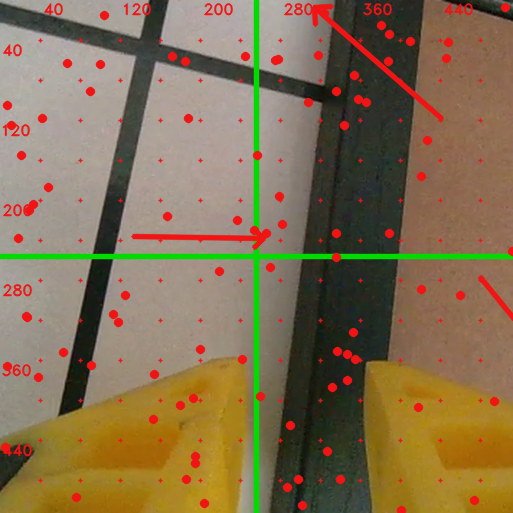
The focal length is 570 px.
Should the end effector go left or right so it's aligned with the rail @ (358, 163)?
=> Right
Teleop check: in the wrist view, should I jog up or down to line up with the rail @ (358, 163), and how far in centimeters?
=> Up by 2.4 cm
